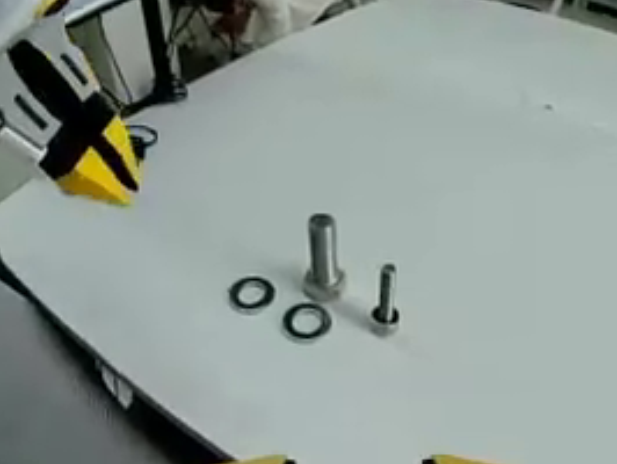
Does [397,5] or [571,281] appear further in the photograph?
[397,5]

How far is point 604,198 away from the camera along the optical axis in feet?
1.48

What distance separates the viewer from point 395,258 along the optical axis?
40.2cm

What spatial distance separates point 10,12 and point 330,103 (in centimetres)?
48.6

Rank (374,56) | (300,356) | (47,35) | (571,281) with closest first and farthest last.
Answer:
(47,35) < (300,356) < (571,281) < (374,56)

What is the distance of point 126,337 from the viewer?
357mm

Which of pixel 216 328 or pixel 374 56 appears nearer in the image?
pixel 216 328

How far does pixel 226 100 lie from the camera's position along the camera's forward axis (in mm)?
665

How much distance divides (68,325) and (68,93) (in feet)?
0.64

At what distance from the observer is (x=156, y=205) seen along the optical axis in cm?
48.6

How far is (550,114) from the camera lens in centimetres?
59.7

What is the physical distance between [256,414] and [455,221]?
9.84 inches

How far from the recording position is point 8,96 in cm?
23.4

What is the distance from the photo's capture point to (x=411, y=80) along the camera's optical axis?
0.69 m

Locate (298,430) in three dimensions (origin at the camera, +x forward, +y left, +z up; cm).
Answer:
(28.9, 0.7, -12.4)

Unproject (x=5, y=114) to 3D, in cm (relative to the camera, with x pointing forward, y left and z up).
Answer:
(23.3, 17.1, 6.7)

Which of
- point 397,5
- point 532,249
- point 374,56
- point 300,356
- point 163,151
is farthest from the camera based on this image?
point 397,5

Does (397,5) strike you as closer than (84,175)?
No

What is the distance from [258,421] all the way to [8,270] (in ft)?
1.06

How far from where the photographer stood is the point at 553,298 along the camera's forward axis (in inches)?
13.96

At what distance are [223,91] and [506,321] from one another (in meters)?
0.52

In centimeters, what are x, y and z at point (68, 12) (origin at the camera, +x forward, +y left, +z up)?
(55.7, 32.5, 29.5)

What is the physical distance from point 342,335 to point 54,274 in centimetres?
27.6
